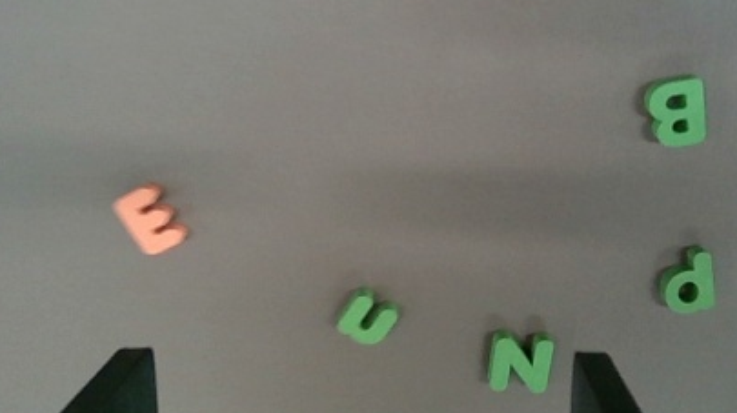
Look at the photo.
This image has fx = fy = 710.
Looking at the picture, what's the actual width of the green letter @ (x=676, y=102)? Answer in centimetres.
2.6 cm
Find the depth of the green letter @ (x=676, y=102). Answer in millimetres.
325 mm
